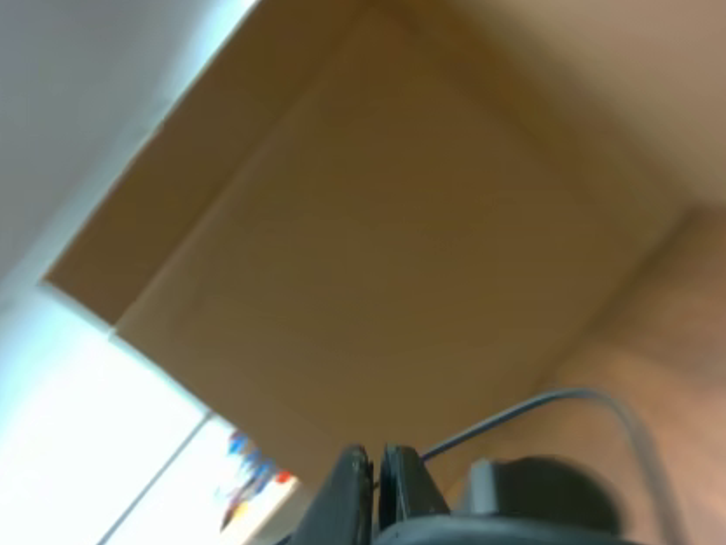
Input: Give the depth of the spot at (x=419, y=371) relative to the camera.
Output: It's about 94.2 centimeters away.
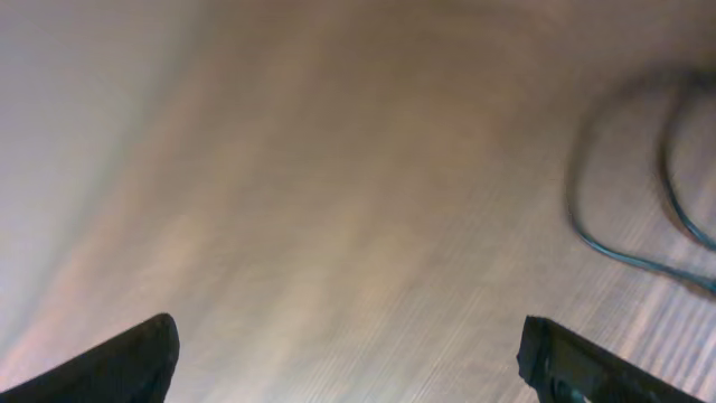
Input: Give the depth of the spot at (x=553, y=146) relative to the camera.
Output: It's about 23.4 centimeters away.
